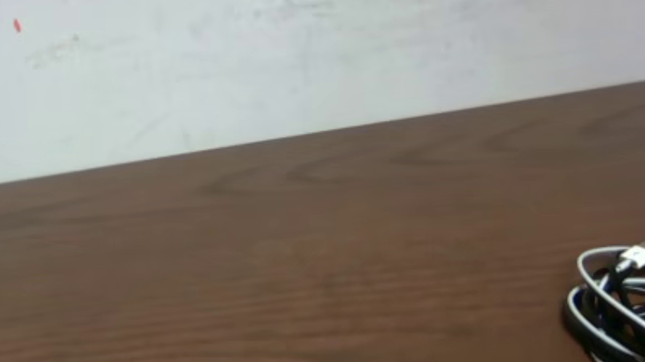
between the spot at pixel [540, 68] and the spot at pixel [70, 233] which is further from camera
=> the spot at pixel [540, 68]
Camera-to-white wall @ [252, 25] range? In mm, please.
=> 565 mm
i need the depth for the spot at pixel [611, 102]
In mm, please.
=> 618 mm
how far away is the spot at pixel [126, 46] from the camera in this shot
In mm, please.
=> 552 mm
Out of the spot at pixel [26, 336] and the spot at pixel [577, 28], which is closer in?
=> the spot at pixel [26, 336]
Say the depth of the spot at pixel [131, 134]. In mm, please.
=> 595 mm
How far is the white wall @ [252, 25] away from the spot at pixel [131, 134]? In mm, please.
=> 185 mm
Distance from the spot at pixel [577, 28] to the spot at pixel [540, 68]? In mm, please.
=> 57 mm
